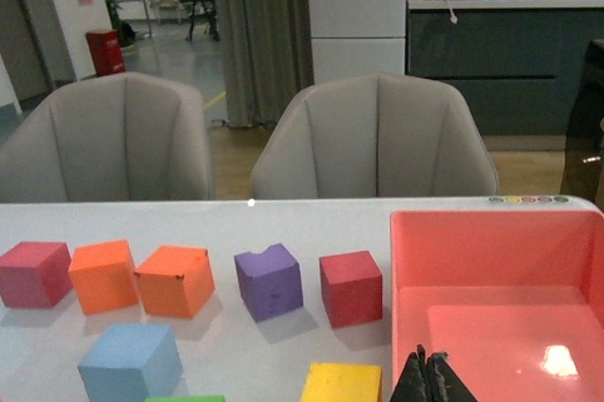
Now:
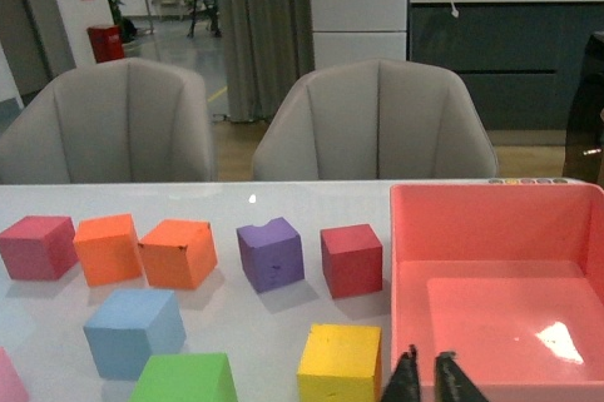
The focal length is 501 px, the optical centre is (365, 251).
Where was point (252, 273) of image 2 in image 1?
[250, 302]
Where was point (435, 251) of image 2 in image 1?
[435, 276]
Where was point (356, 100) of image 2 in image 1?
[355, 115]
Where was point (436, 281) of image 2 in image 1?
[437, 308]
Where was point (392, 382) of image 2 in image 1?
on the gripper
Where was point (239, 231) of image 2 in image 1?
[237, 258]
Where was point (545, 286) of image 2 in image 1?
[547, 313]
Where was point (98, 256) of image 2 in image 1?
[93, 284]
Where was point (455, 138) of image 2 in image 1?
[455, 153]
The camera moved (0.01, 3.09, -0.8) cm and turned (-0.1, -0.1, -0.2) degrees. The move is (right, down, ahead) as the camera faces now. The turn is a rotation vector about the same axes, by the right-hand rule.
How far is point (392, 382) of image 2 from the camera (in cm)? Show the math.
In image 1: it moves with the camera, so can't triangulate
Depth by eye ≈ 8.7 cm
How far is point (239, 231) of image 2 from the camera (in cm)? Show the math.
In image 1: (237, 258)
Lens distortion: small
Without the rotation = (237, 258) rotated by (0.1, 0.1, 0.2) degrees = (238, 257)
Parallax in y = 257 - 231 = 26 px
Pixels from centre = 257 - 251 = 6 px
Depth = (focal length · move down - pixels from centre · move ahead) / parallax = (501 · 3.09 - 6 · (-0.8)) / 26 = (1548.09 - (-4.8)) / 26 = 1552.89 / 26 = 59.7 cm
